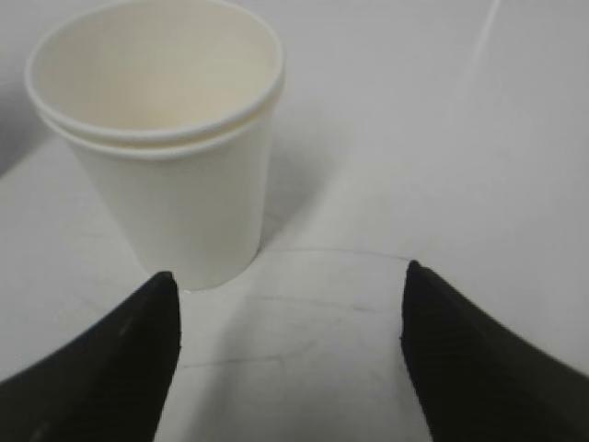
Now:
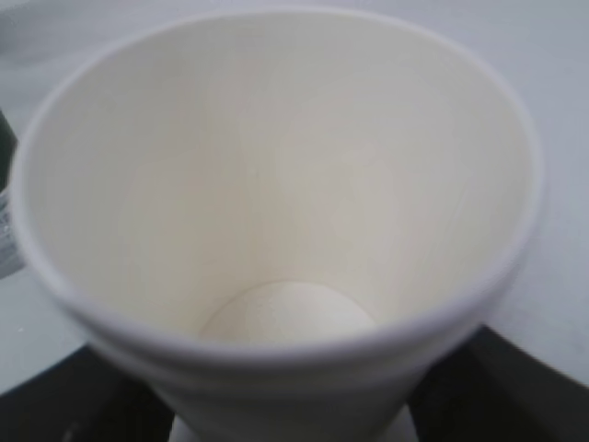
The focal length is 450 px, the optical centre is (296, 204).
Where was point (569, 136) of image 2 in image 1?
[351, 58]
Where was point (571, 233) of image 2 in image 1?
[353, 118]
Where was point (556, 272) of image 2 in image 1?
[345, 141]
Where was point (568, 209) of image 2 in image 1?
[351, 104]
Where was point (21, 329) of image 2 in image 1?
out of view
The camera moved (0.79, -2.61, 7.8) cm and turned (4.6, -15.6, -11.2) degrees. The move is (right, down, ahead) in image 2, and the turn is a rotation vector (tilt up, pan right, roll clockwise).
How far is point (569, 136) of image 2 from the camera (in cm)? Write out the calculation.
Match in image 1: (351, 58)
Lens distortion: small
With the camera's turn undone = (351, 58) rotated by (-4.6, 15.6, 11.2) degrees = (506, 113)
Disparity in x = 506 - 569 = -63 px
Pixels from centre = 506 - 296 = 210 px
Depth = (focal length · move right - pixels from centre · move ahead) / disparity = (450 · 0.79 - 210 · 7.8) / (-63) = (355.5 - 1638) / (-63) = -1282.5 / (-63) = 20.4 cm
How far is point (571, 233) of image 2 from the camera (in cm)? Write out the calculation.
Match in image 1: (353, 118)
Lens distortion: small
With the camera's turn undone = (353, 118) rotated by (-4.6, 15.6, 11.2) degrees = (497, 176)
Disparity in x = 497 - 571 = -74 px
Pixels from centre = 497 - 296 = 201 px
Depth = (focal length · move right - pixels from centre · move ahead) / disparity = (450 · 0.79 - 201 · 7.8) / (-74) = (355.5 - 1567.8) / (-74) = -1212.3 / (-74) = 16.4 cm
